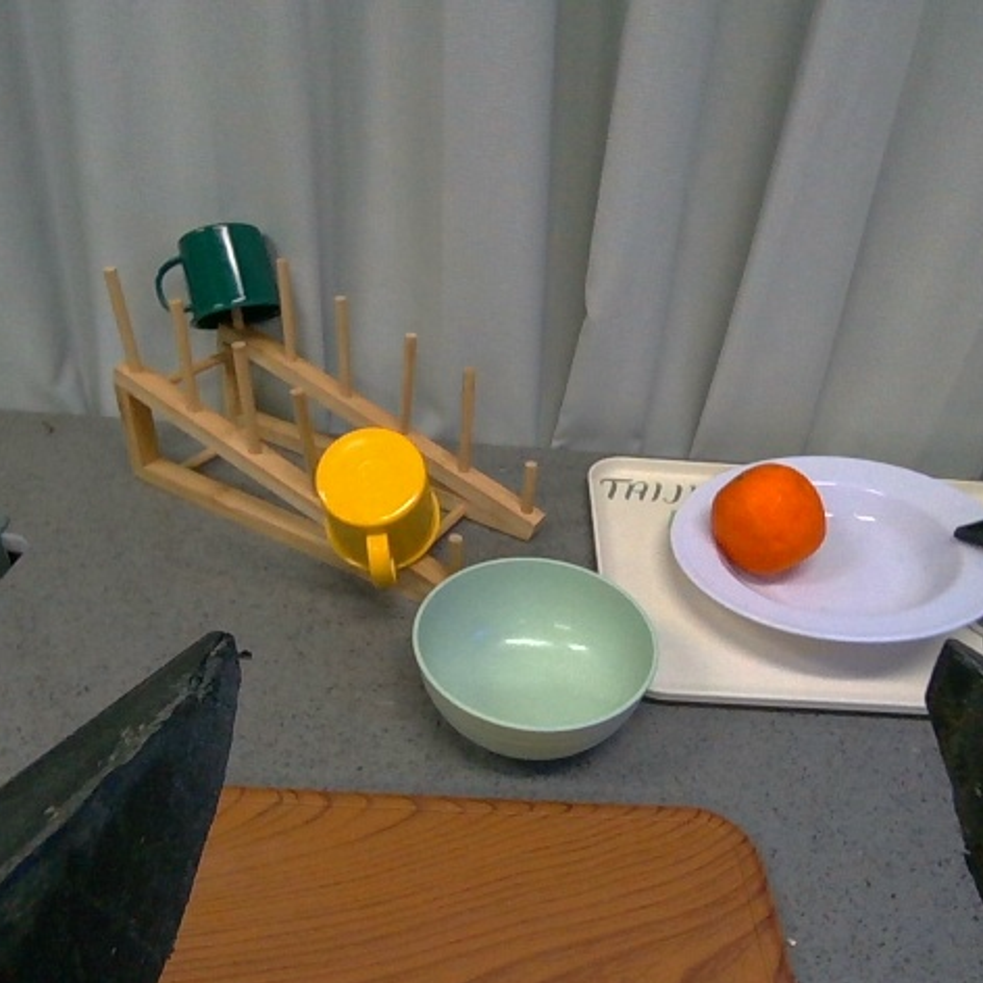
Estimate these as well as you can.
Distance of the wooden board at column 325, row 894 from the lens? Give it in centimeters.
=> 37.4
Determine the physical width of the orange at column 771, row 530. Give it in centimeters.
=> 7.6
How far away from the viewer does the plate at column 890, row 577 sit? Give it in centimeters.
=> 61.7
